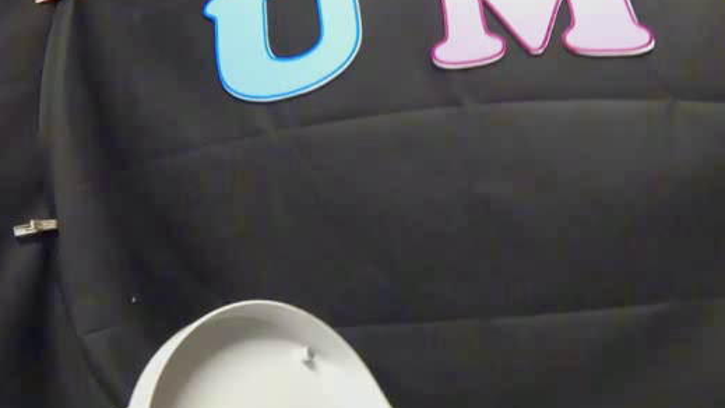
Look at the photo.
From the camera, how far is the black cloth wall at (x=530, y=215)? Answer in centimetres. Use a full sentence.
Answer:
The black cloth wall at (x=530, y=215) has a depth from the camera of 67.1 centimeters.
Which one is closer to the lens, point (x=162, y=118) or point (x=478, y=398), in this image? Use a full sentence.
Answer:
For point (x=162, y=118) versus point (x=478, y=398), closer to the camera is point (x=478, y=398).
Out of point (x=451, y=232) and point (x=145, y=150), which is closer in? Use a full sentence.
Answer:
When point (x=451, y=232) and point (x=145, y=150) are compared by distance to the camera, the closer is point (x=451, y=232).
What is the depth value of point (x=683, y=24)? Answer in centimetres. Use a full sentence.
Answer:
The camera sees point (x=683, y=24) at a depth of 56.9 centimeters.
